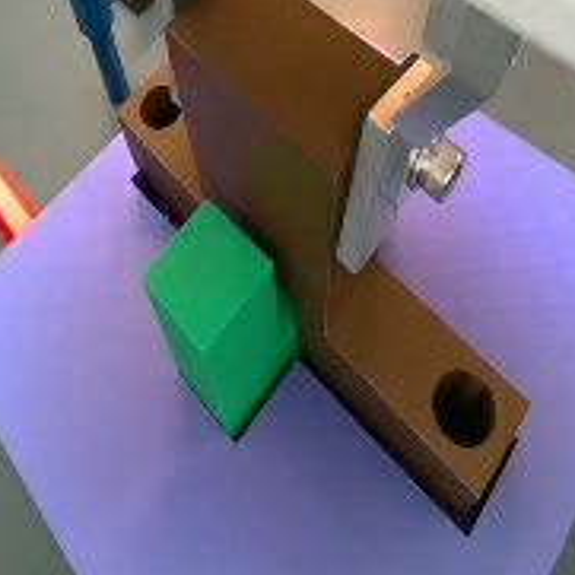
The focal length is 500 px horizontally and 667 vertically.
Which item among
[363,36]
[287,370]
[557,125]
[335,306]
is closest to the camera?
[335,306]

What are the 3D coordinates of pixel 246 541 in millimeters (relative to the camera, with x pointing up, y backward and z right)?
(-66, -175, -15)

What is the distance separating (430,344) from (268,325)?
61mm

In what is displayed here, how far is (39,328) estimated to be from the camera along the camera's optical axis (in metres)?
0.208

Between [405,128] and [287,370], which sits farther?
[287,370]

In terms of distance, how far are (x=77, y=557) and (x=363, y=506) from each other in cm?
10.2

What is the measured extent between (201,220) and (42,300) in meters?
0.098

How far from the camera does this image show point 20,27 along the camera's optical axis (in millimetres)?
373

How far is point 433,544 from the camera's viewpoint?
6.82 inches

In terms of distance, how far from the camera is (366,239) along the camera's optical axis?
0.451 ft

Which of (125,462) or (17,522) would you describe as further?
(17,522)

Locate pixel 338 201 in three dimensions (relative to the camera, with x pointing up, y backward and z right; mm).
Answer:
(17, -129, 13)

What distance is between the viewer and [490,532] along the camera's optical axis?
17.5cm

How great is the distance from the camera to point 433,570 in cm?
17.0

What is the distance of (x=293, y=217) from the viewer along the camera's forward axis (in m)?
0.147

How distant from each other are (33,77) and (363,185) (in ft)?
1.053

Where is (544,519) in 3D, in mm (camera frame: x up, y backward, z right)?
(-58, -176, 85)

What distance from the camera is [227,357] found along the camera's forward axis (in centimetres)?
15.3

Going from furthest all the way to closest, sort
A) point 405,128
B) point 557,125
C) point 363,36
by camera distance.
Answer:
point 363,36, point 557,125, point 405,128

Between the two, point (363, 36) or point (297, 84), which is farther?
point (363, 36)

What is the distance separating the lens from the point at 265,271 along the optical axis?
15.1cm

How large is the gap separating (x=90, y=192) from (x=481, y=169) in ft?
0.606

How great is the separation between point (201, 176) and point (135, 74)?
19.7cm
